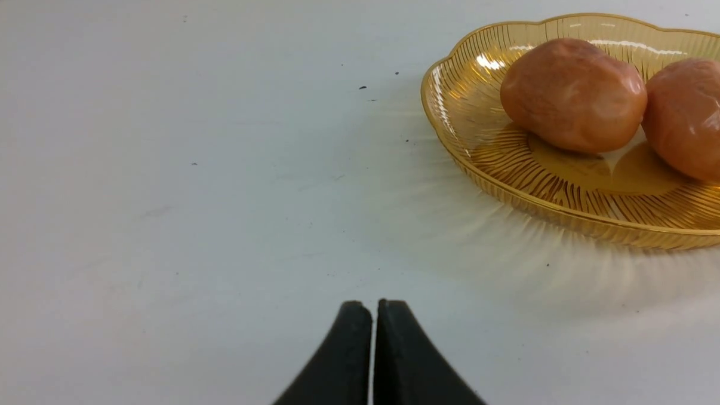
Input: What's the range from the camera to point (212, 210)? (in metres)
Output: 0.33
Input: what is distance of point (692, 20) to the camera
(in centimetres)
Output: 52
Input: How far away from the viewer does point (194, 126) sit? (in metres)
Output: 0.39
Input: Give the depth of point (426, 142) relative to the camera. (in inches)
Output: 15
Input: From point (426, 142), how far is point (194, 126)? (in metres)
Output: 0.17
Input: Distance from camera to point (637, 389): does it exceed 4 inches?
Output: Yes.
